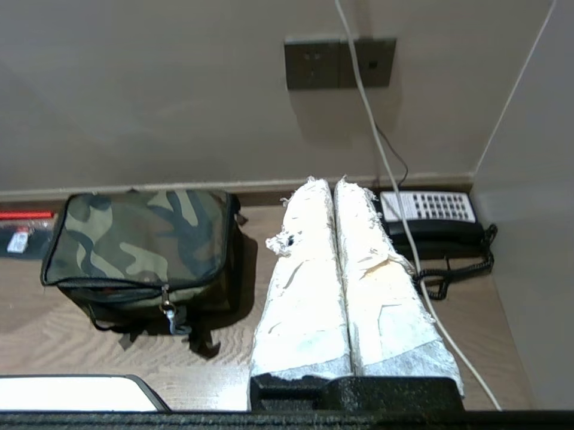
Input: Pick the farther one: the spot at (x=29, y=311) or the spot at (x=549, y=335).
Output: the spot at (x=29, y=311)
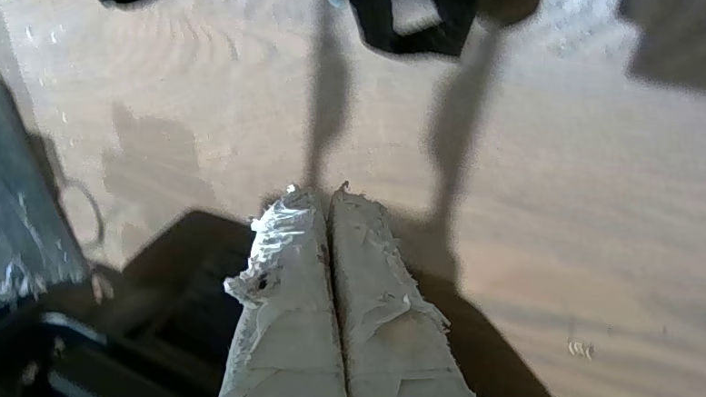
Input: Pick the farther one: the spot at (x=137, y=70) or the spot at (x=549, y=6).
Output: the spot at (x=137, y=70)
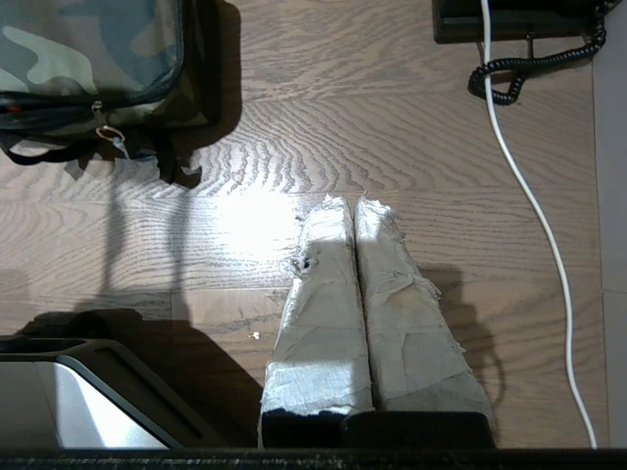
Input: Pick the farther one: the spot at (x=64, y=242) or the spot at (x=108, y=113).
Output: the spot at (x=64, y=242)
